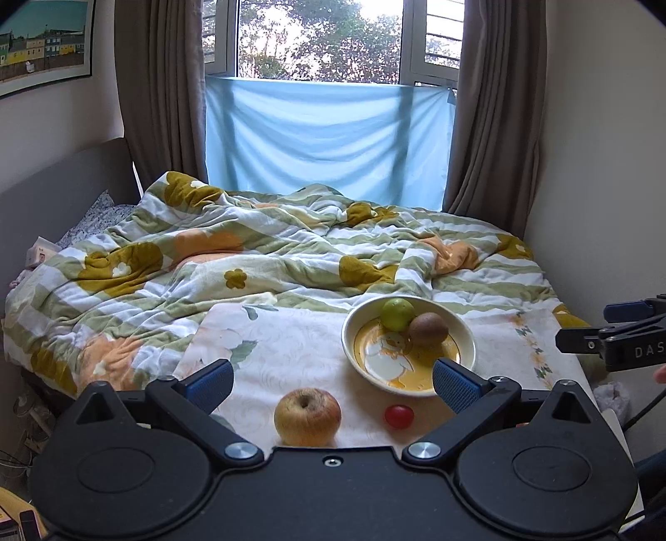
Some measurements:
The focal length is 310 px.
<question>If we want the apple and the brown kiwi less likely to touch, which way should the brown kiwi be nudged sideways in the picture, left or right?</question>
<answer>Right</answer>
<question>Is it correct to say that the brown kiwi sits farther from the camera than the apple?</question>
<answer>Yes</answer>
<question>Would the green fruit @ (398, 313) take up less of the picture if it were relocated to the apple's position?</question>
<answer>No</answer>
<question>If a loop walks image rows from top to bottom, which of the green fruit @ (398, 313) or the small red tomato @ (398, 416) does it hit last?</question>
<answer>The small red tomato</answer>
